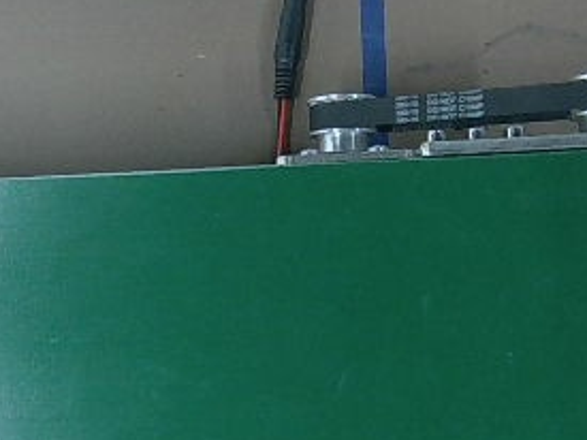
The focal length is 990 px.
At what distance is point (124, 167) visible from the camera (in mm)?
427

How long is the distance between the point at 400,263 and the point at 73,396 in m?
0.13

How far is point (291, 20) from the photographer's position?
0.42 meters

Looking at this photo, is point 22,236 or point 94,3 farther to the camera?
point 94,3

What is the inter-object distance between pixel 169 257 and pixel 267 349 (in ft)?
0.16

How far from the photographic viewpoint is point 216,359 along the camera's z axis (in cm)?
36.2

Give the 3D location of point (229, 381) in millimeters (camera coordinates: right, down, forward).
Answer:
(-24, 60, 361)

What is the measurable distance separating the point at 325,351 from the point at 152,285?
68mm

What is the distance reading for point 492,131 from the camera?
382mm

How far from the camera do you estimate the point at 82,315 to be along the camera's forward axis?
0.36 metres

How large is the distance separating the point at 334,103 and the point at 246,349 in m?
0.10

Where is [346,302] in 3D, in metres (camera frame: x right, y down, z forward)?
(0.020, 0.030, 0.361)

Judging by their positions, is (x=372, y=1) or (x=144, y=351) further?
(x=372, y=1)

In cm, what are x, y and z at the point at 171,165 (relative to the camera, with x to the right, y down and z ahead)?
(-5.2, -2.3, 42.7)

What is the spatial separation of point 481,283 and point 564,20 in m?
0.13

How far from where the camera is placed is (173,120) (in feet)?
1.40

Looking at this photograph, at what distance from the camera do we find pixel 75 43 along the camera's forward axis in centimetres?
43.0

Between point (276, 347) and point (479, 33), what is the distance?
0.17 metres

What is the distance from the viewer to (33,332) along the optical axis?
364mm

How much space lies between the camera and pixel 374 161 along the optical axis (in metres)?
0.36

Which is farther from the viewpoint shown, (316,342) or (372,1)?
(372,1)
